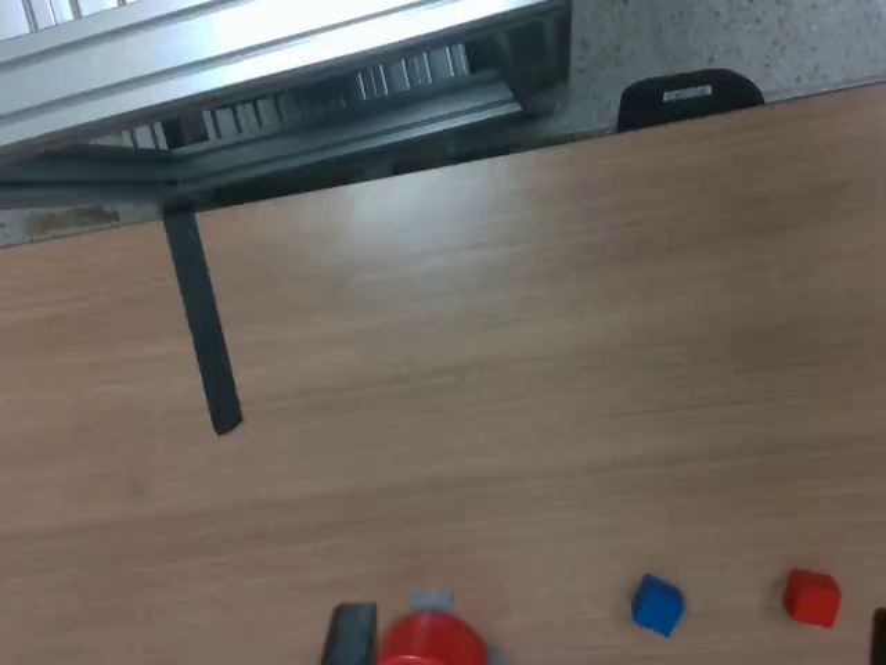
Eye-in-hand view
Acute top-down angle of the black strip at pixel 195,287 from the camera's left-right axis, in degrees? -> 79
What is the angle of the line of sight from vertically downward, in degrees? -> 13
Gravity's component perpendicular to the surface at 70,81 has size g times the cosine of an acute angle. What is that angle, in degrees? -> 1
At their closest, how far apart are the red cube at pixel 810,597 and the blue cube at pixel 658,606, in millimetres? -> 65
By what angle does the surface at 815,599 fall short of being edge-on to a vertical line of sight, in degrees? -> 88
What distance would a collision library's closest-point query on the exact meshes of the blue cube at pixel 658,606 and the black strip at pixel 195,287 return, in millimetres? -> 298
